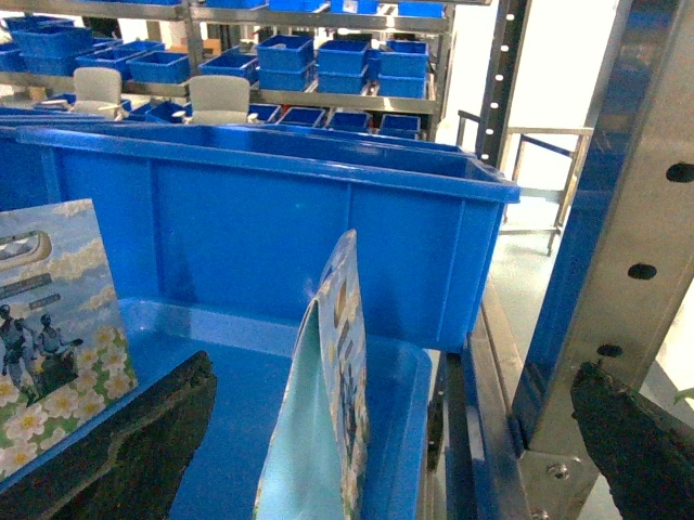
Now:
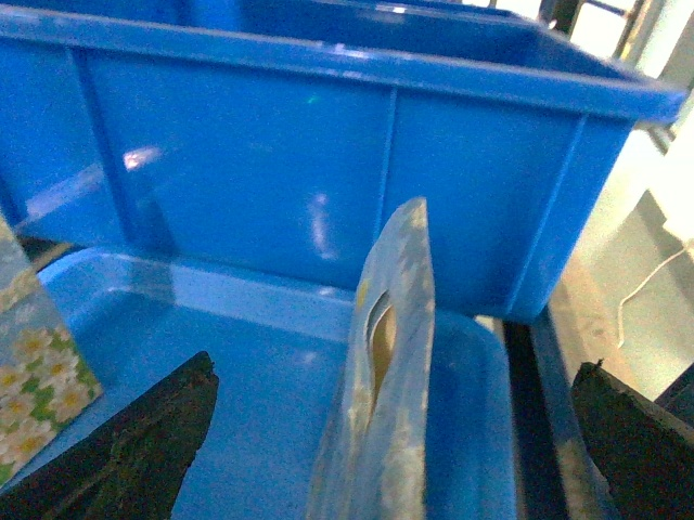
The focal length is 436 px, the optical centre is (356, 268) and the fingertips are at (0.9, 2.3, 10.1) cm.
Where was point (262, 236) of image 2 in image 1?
[260, 286]
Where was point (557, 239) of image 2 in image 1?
[463, 285]
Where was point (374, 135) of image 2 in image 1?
[338, 215]
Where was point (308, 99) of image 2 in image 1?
[295, 191]
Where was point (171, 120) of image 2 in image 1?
[204, 206]
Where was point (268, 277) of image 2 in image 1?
[261, 316]
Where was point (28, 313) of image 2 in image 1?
[106, 314]
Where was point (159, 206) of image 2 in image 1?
[188, 267]
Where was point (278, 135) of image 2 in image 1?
[275, 216]
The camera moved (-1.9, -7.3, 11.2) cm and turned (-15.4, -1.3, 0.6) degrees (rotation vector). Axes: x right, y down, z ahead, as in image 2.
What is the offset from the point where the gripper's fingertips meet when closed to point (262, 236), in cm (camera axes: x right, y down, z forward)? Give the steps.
In image 1: (260, 286)
Lens distortion: small
With the camera's turn undone = (260, 286) rotated by (15.4, 1.3, -0.6) degrees = (268, 168)
Parallax in y = 168 - 236 = -68 px
Pixels from centre = 168 - 268 = -100 px
Depth = (focal length * move down - pixels from centre * move ahead) / parallax = (436 * (-7.3) - (-100) * 11.2) / (-68) = (-3182.8 - (-1120)) / (-68) = -2062.8 / (-68) = 30.3 cm
Right of the camera = (x - centre x) * depth / focal length = (262 - 356) * 30.3 / 436 = -6.5 cm
Down from the camera = (y - centre y) * depth / focal length = (236 - 268) * 30.3 / 436 = -2.2 cm
From the fingertips = (right, down, depth) - fingertips = (-6.5, -2.2, 30.3) - (0.9, 2.3, 10.1) = (-7.4, -4.5, 20.2) cm
Between the fingers? no
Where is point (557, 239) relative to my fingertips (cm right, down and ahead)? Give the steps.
In image 1: (463, 285)
Lens distortion: small
With the camera's turn undone = (463, 285) rotated by (15.4, 1.3, -0.6) degrees = (476, 165)
Parallax in x = 476 - 557 = -81 px
Pixels from centre = 476 - 356 = 120 px
Depth = (focal length * move right - pixels from centre * move ahead) / parallax = (436 * (-1.9) - 120 * 11.2) / (-81) = (-828.4 - 1344) / (-81) = -2172.4 / (-81) = 26.8 cm
Right of the camera = (x - centre x) * depth / focal length = (557 - 356) * 26.8 / 436 = 12.4 cm
Down from the camera = (y - centre y) * depth / focal length = (239 - 268) * 26.8 / 436 = -1.8 cm
From the fingertips = (right, down, depth) - fingertips = (12.4, -1.8, 26.8) - (0.9, 2.3, 10.1) = (11.5, -4.1, 16.7) cm
Between the fingers? no
